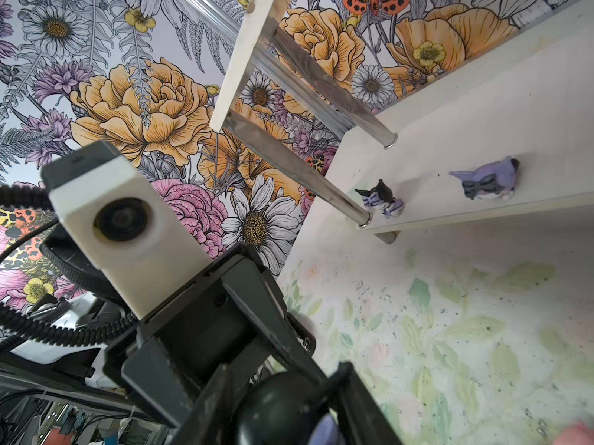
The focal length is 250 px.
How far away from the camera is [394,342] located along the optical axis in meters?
0.354

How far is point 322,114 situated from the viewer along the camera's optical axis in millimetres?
893

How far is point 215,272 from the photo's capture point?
0.146m

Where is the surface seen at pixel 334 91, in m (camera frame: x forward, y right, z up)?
(0.434, 0.061, 0.205)

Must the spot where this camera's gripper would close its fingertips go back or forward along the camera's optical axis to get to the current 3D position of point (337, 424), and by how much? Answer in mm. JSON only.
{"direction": "back", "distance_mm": 29}

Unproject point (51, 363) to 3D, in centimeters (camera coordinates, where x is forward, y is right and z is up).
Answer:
(32.4, -34.8, -18.6)

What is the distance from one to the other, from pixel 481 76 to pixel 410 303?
0.401 metres

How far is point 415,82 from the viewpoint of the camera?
0.664m

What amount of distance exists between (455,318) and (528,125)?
8.37 inches

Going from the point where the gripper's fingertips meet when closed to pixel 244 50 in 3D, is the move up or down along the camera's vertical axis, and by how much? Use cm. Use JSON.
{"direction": "up", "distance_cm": 19.2}

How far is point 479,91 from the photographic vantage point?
36.4 cm

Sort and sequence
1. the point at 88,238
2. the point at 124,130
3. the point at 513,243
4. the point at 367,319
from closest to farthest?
the point at 88,238
the point at 513,243
the point at 367,319
the point at 124,130

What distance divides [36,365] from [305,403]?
46.0 centimetres

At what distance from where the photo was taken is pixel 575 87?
0.263m

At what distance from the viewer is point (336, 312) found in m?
0.484

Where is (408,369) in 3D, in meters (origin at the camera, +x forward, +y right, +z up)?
(0.321, 0.143, -0.179)

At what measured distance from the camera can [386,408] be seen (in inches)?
12.55

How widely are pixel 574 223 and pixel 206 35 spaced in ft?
2.925

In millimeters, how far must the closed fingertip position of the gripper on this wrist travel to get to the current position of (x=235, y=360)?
67

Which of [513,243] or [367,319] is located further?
[367,319]

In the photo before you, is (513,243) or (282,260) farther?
(282,260)

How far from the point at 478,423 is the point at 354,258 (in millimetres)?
305

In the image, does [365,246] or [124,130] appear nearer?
[365,246]

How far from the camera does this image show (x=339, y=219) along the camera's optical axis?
0.644 m

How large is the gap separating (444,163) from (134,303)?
381mm

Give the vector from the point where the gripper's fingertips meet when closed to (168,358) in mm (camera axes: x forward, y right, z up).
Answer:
(21, -55, -5)

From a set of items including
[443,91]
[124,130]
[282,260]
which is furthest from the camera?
[282,260]
